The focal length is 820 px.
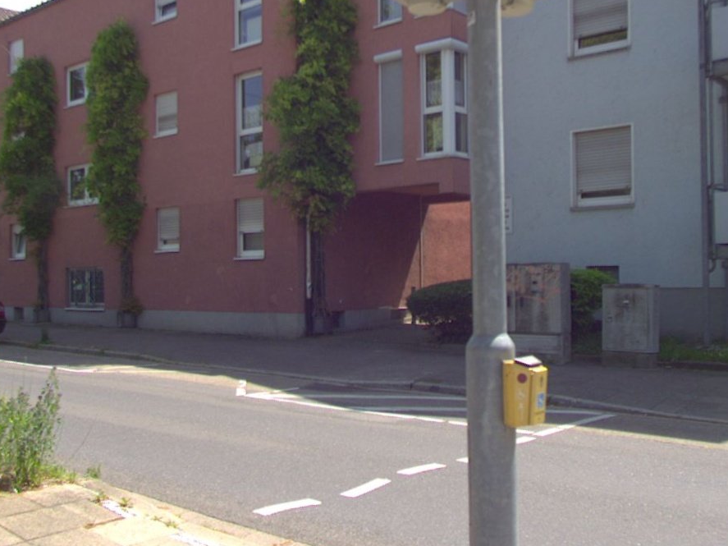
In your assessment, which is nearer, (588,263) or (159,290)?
(588,263)

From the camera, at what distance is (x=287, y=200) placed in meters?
16.9

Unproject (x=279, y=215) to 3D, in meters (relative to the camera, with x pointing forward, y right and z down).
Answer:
(17.35, -1.81, -1.18)

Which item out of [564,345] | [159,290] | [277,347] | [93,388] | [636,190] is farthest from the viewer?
[159,290]

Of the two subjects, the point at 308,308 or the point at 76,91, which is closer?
the point at 308,308

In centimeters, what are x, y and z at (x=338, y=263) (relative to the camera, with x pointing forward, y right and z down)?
(1799, -56, -22)

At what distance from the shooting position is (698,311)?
45.6 feet

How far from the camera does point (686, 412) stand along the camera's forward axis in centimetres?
925

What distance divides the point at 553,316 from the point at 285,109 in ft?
22.4

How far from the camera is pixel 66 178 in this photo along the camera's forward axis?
23.0 m

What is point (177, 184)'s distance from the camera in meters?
19.6

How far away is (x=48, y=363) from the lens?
49.2 ft

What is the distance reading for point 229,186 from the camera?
1843 cm

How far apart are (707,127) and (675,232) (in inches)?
85.2

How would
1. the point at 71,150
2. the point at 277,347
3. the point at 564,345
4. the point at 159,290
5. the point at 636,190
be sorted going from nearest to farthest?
1. the point at 564,345
2. the point at 636,190
3. the point at 277,347
4. the point at 159,290
5. the point at 71,150

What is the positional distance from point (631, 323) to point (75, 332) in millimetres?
14963

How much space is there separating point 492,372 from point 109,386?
18.2ft

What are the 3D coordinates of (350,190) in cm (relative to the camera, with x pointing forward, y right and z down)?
(1692, -28, -166)

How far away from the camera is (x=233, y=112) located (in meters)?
18.4

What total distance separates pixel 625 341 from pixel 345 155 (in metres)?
7.30

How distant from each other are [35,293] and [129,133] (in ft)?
20.6

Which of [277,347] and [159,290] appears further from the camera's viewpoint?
[159,290]

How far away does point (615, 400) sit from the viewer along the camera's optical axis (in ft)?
32.6
